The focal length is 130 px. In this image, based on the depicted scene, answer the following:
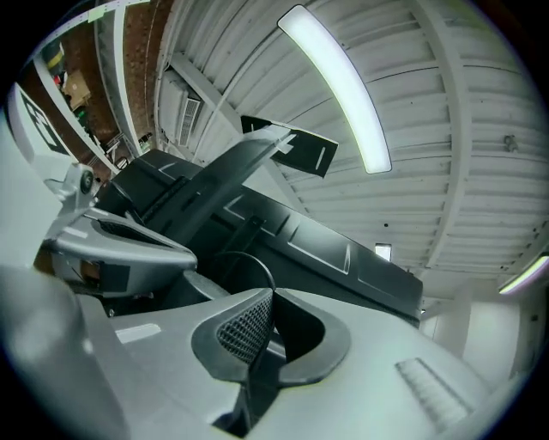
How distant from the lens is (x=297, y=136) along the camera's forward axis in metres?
0.255

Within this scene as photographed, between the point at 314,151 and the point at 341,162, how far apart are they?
4.108 ft

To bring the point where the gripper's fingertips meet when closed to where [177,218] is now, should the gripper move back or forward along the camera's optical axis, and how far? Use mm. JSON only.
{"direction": "forward", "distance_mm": 26}

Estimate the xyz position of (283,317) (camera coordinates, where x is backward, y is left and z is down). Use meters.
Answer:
(-0.086, -0.006, 0.072)

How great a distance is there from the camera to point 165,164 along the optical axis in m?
0.346

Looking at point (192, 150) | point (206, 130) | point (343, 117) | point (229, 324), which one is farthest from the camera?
point (192, 150)

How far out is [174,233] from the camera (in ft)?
0.407

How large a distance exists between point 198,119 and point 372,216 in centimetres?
306.0

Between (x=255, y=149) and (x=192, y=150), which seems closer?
(x=255, y=149)

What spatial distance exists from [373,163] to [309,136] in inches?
32.07

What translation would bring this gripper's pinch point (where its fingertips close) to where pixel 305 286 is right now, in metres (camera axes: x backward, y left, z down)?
(-0.090, -0.057, 0.051)

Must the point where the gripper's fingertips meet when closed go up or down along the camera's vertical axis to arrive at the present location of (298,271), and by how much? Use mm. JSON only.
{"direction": "down", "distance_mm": 29}

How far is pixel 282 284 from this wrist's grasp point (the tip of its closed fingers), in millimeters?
99

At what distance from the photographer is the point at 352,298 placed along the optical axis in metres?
0.192

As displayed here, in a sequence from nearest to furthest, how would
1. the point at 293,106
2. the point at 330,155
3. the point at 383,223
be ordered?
the point at 330,155 < the point at 293,106 < the point at 383,223

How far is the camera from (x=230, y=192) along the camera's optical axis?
161 millimetres

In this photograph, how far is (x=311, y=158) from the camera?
0.291 metres

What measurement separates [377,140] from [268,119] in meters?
1.156

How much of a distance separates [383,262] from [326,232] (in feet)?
0.558

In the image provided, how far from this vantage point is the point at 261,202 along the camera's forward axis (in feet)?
0.963

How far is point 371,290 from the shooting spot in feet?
0.661

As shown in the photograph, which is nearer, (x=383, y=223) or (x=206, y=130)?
(x=383, y=223)

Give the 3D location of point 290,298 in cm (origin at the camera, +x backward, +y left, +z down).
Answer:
(-8.5, -1.1, 5.4)

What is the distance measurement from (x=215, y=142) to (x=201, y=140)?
46.1cm

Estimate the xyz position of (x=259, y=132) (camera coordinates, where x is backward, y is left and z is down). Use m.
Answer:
(-0.220, 0.030, -0.172)

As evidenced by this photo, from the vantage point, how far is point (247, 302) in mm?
79

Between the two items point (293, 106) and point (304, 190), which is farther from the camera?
point (304, 190)
